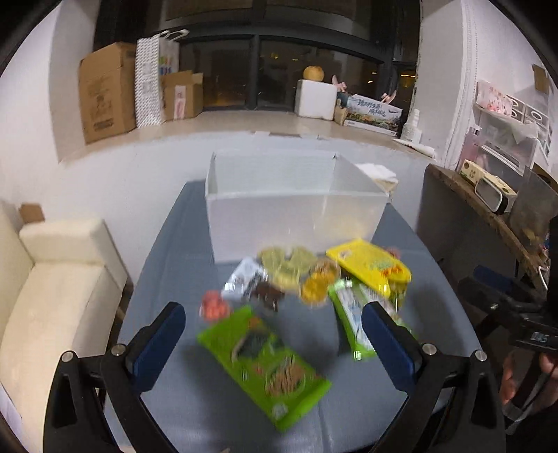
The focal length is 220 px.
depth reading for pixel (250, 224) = 0.297 metres.
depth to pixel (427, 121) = 0.642 metres.
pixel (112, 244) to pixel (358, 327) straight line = 0.886 metres.
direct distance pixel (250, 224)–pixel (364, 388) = 0.265 metres.
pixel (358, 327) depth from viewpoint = 0.224 metres.
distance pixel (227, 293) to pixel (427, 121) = 1.000 metres.
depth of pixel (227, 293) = 0.290 metres.
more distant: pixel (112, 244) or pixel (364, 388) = Pixel (112, 244).
